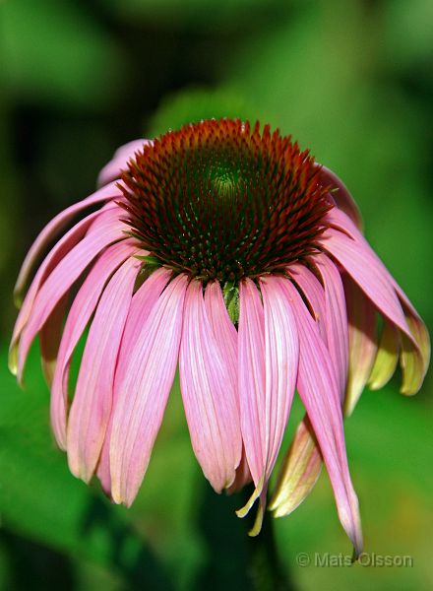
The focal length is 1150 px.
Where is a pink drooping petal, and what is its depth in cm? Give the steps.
Location: (325, 412)
Edges: (287, 280), (358, 554)
Apparent size = √((358 - 287)² + (554 - 280)²) = 283 px
Physical size ≈ 4.7 cm
Distance from the camera = focal length · physical size / apparent size = 1150 · 4.7 / 283 = 19.1 cm
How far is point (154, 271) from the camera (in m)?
0.209
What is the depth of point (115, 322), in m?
0.197
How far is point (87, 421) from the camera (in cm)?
19.5
